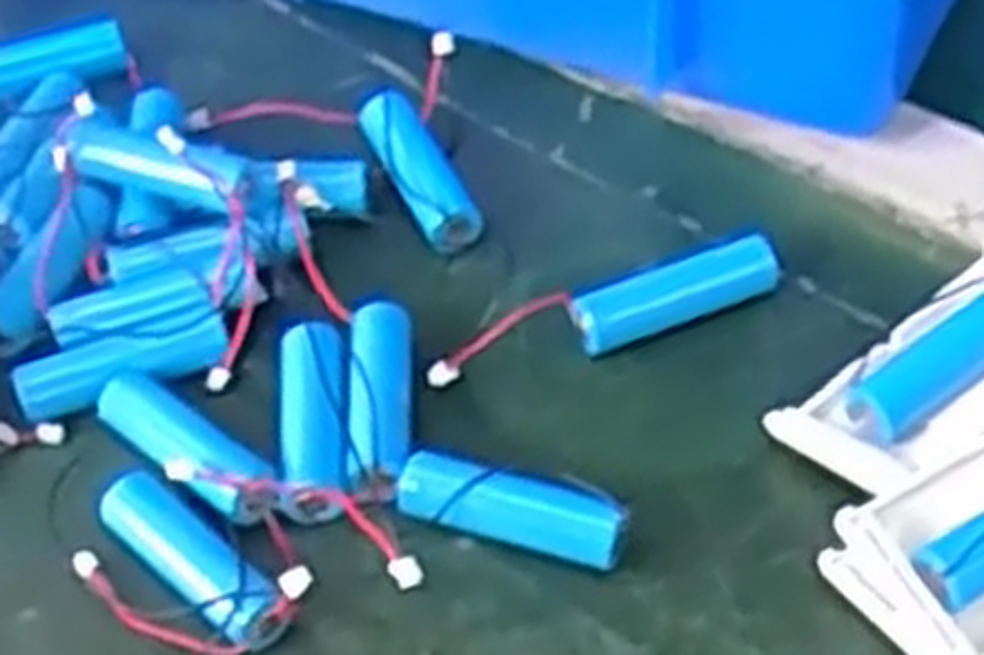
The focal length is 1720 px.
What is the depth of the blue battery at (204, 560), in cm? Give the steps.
Edges: (111, 482), (274, 638)
Real size ≈ 4.7 cm
Apparent size = √((274 - 111)² + (638 - 482)²) = 226 px
Distance = focal length · real size / apparent size = 1720 · 4.7 / 226 = 35.8 cm
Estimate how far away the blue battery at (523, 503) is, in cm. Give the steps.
Edges: (396, 475), (625, 538)
Real size ≈ 5.1 cm
Apparent size = √((625 - 396)² + (538 - 475)²) = 238 px
Distance = focal length · real size / apparent size = 1720 · 5.1 / 238 = 36.9 cm
